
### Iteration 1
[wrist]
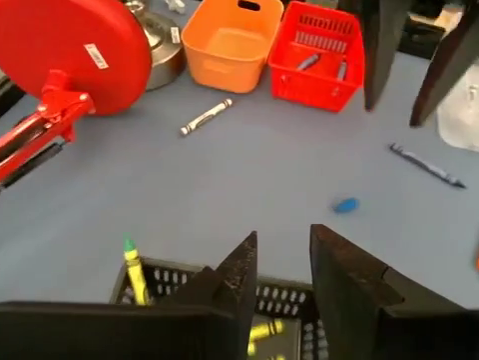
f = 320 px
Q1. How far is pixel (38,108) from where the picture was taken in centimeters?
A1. About 28.7 centimeters.


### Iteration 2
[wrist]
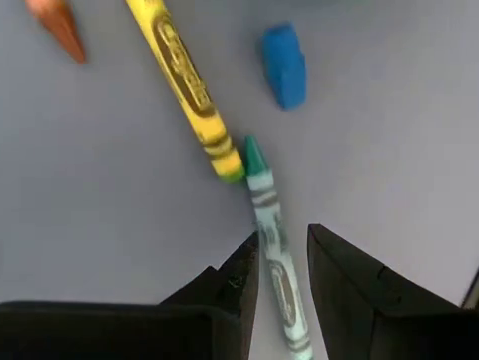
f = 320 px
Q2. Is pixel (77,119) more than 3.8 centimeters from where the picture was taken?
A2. Yep.

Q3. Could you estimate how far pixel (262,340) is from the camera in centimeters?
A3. About 12.6 centimeters.


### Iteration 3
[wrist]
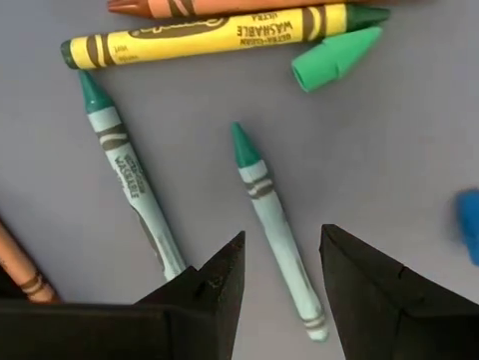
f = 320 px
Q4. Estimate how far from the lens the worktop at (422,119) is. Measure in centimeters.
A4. About 10.6 centimeters.


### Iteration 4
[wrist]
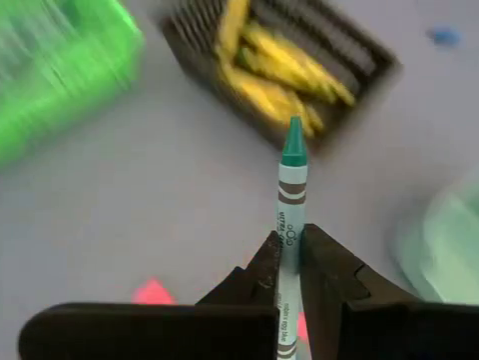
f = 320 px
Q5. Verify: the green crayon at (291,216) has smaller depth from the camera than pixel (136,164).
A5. Yep.

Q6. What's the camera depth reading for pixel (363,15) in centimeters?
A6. About 32.1 centimeters.

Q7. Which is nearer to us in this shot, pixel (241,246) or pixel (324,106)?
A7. Pixel (241,246).

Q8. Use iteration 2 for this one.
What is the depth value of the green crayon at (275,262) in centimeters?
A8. About 11.1 centimeters.

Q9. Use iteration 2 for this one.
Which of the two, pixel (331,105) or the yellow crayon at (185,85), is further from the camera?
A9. Pixel (331,105).

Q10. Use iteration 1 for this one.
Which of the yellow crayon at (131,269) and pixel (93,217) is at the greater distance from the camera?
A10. Pixel (93,217).

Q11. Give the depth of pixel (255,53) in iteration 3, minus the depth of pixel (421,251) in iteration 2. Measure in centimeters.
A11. -3.8 centimeters.

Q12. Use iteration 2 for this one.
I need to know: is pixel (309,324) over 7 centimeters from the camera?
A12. Yep.

